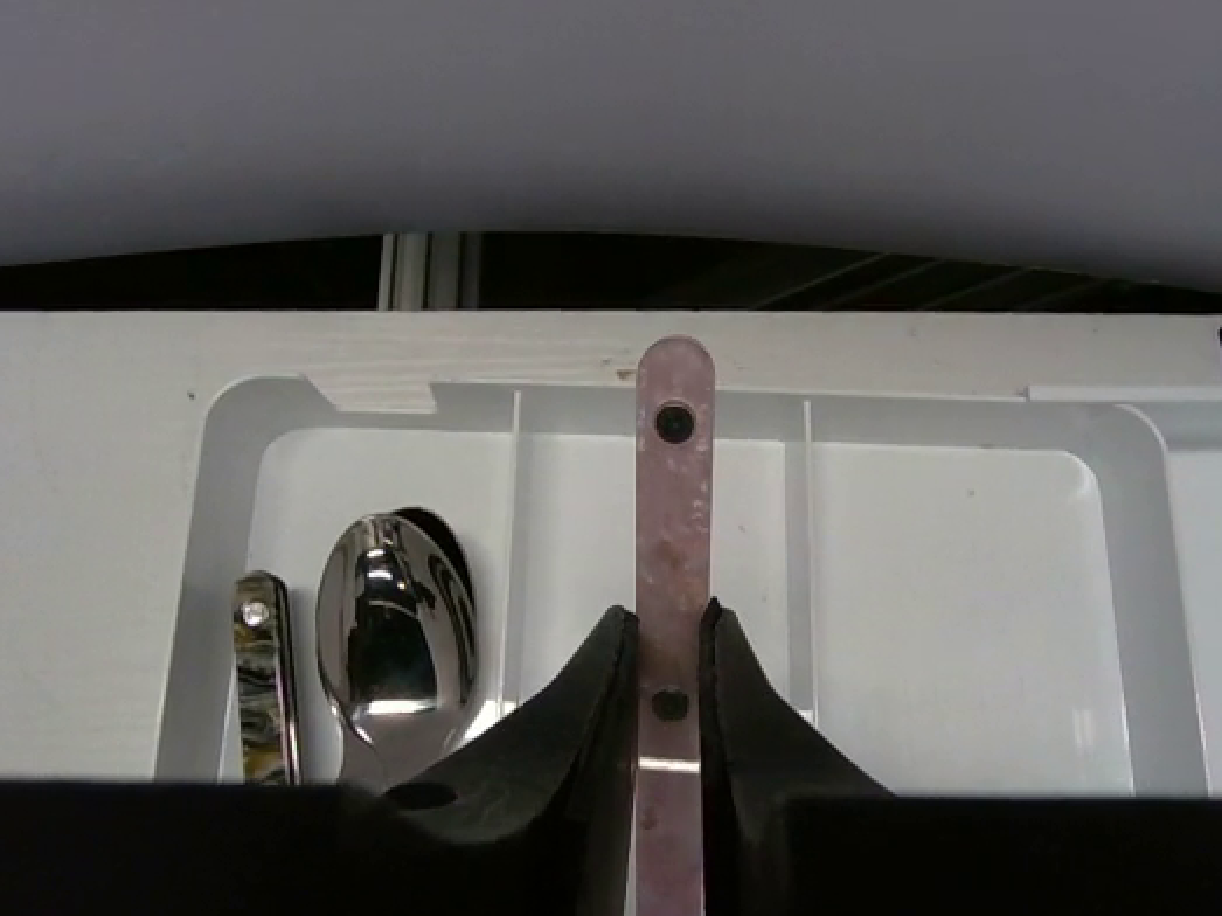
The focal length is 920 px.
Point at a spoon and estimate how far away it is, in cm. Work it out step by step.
Pixel: (396, 599)
Opposite edges: (319, 649), (475, 645)
Apparent span = √((475 − 319)² + (649 − 645)²) = 156 px
Actual span ≈ 3.9 cm
Depth = focal length × actual span ÷ apparent span = 920 × 3.9 ÷ 156 = 23.0 cm
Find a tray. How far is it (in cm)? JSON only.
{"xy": [1122, 592], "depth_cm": 27.7}
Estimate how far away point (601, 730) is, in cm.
9.5
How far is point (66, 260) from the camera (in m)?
0.293
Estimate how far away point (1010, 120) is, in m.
0.251
